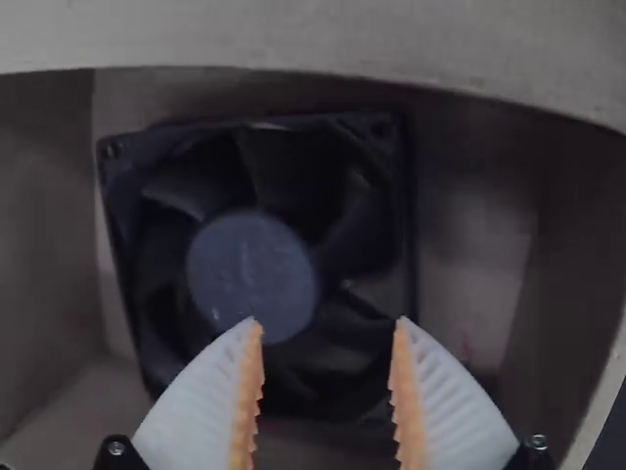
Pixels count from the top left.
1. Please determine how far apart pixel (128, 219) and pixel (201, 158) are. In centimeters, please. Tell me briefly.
From pixel (128, 219) to pixel (201, 158) it is 3.3cm.
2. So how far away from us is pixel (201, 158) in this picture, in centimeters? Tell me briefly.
The camera sees pixel (201, 158) at a depth of 15.0cm.
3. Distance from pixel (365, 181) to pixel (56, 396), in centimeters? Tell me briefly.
The vector from pixel (56, 396) to pixel (365, 181) has a length of 14.5cm.
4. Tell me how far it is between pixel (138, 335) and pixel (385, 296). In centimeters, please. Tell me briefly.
distance from pixel (138, 335) to pixel (385, 296) is roughly 8.4cm
